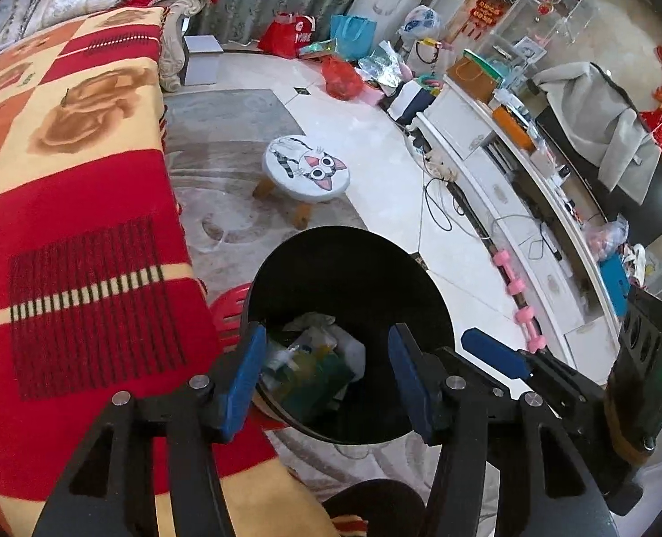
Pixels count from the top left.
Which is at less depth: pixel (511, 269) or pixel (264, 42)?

pixel (511, 269)

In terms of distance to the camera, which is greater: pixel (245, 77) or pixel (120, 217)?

pixel (245, 77)

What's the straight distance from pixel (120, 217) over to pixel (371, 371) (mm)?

343

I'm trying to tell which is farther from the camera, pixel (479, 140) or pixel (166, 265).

pixel (479, 140)

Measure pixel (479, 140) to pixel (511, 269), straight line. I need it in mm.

698

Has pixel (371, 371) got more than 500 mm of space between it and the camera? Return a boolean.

false

